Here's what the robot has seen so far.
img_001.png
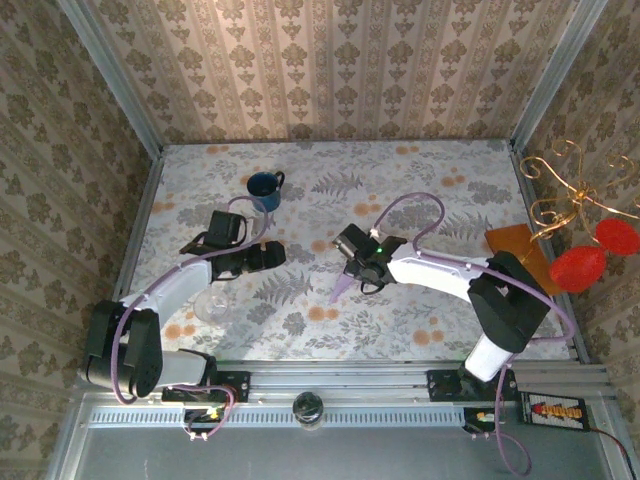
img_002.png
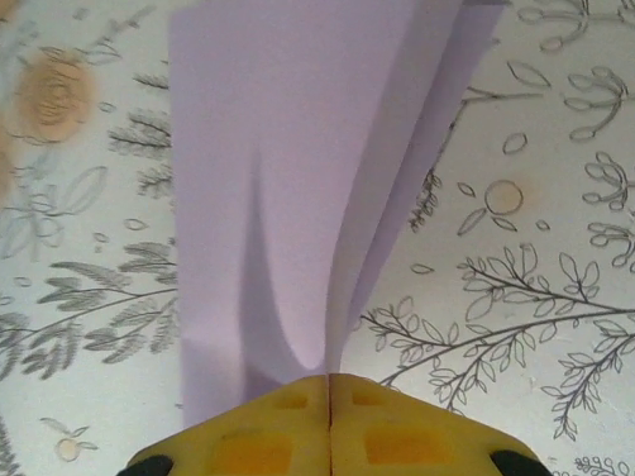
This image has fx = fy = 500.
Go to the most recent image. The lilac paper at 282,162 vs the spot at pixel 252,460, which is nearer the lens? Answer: the spot at pixel 252,460
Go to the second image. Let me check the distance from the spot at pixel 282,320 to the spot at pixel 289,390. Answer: 6.0 cm
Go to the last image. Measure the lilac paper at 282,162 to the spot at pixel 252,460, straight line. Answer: 8.3 cm
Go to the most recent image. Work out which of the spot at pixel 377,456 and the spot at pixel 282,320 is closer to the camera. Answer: the spot at pixel 377,456
